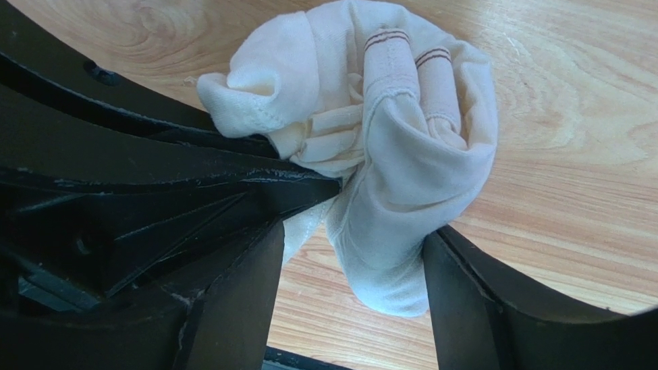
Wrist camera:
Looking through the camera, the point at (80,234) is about 11.3 centimetres away.
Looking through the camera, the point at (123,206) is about 11.3 centimetres away.
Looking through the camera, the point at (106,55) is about 18.1 centimetres away.
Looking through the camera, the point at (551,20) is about 14.7 centimetres away.
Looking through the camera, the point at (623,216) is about 17.9 centimetres away.
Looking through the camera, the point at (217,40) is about 17.1 centimetres away.
